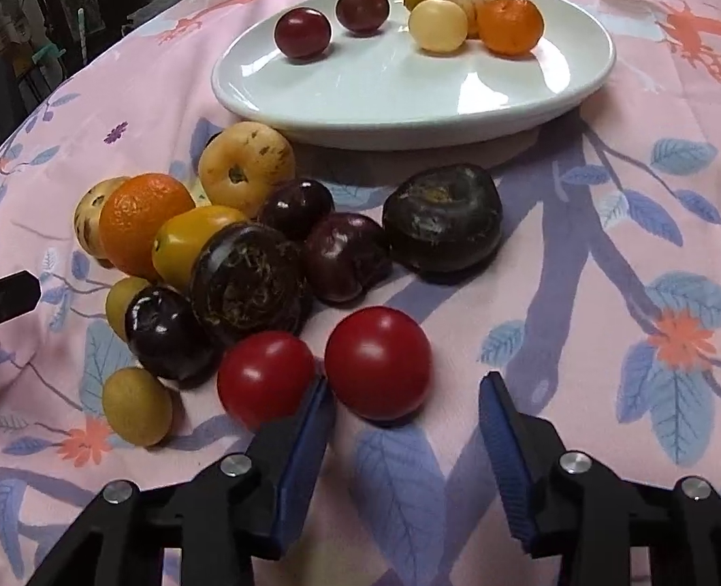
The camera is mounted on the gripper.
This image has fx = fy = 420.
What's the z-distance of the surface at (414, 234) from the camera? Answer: 14.0 cm
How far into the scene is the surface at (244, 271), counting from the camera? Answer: 12.4 cm
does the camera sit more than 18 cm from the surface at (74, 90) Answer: Yes
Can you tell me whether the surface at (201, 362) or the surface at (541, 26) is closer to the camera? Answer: The surface at (201, 362)
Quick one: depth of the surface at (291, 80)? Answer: 25.4 cm
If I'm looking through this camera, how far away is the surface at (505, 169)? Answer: 17.9 cm
